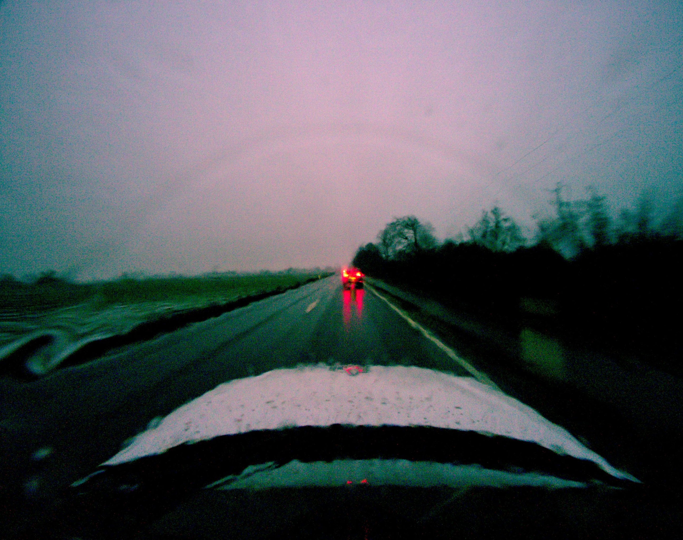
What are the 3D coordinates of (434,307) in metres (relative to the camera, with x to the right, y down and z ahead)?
(4.01, 1.72, 11.58)

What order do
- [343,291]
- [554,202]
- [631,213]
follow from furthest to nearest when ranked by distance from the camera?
[554,202] > [631,213] > [343,291]

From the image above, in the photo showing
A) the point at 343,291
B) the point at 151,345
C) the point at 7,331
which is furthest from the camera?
the point at 343,291

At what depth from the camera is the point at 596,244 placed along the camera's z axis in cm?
2368

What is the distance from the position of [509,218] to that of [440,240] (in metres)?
23.9

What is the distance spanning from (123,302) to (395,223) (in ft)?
116

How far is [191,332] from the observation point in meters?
7.20

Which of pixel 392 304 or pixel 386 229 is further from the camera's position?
pixel 386 229

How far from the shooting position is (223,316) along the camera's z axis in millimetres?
10017

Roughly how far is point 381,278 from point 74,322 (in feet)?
121

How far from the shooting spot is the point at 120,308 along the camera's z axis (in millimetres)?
21473

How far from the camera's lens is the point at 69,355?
5615 millimetres

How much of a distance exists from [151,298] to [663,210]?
2184 inches

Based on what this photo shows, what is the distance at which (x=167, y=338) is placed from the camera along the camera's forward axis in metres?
6.86

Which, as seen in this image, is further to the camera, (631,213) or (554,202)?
(554,202)

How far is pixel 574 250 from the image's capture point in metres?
26.4

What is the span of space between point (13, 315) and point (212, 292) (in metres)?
17.9

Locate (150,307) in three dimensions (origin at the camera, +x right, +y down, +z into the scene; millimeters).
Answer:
(-16399, 3223, 21361)

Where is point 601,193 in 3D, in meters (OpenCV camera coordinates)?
(28.69, -8.34, 28.78)

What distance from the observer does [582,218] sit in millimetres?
31226

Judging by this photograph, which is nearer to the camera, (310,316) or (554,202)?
(310,316)

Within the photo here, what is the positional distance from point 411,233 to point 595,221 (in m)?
21.0

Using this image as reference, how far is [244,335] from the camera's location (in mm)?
6547
